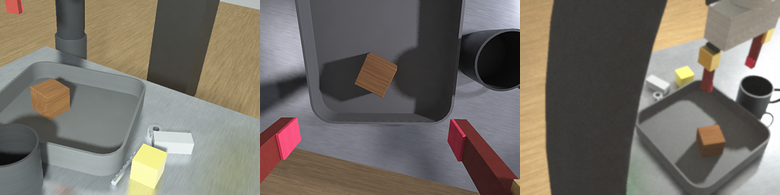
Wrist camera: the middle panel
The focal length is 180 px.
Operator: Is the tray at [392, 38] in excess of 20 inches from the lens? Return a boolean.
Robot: False
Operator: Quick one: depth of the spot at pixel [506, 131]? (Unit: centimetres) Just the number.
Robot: 35.8
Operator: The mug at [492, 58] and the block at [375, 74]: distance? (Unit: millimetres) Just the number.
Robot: 200
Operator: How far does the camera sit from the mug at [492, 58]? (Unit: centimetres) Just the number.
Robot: 31.2
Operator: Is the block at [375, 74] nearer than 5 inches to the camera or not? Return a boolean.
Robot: False
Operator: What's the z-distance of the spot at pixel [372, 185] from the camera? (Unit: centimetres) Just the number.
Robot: 144.4
